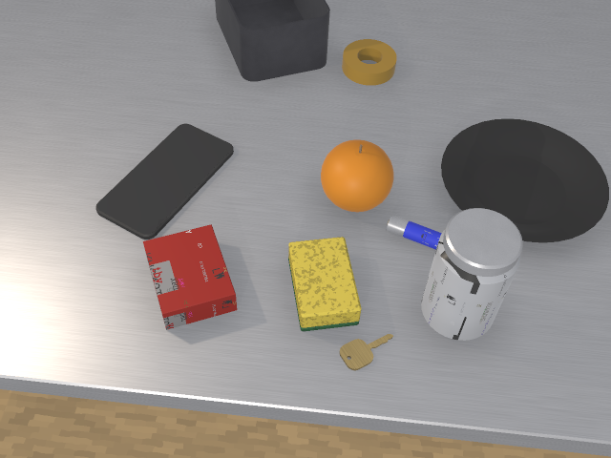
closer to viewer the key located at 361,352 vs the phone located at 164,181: key
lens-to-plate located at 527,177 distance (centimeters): 81
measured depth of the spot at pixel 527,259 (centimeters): 75
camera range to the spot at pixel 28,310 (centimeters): 69
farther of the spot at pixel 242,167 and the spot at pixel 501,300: spot at pixel 242,167
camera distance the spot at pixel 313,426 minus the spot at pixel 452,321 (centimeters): 64
